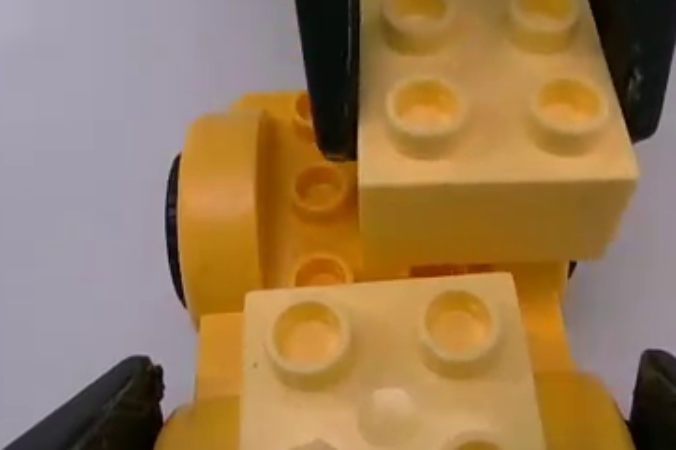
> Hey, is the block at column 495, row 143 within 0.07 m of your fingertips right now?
Yes
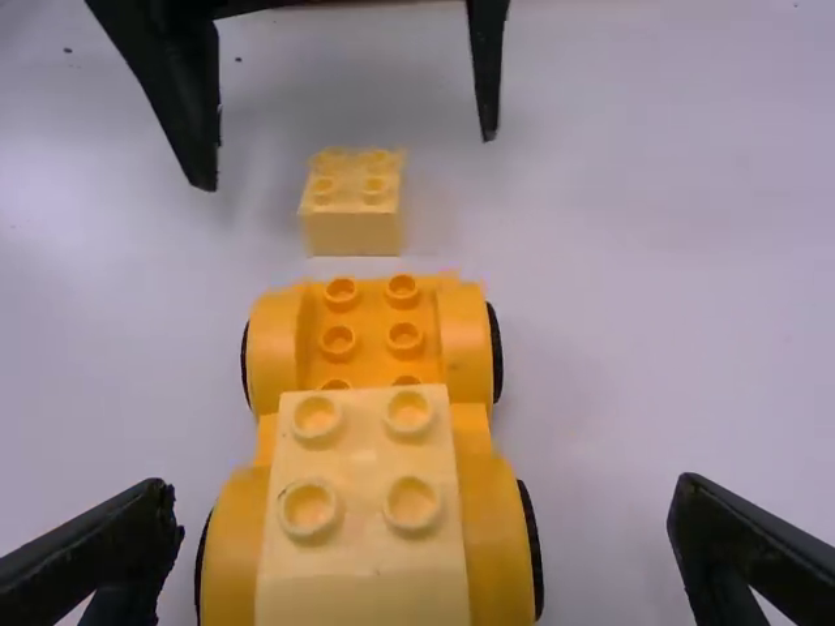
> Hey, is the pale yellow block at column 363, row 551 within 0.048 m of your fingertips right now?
Yes
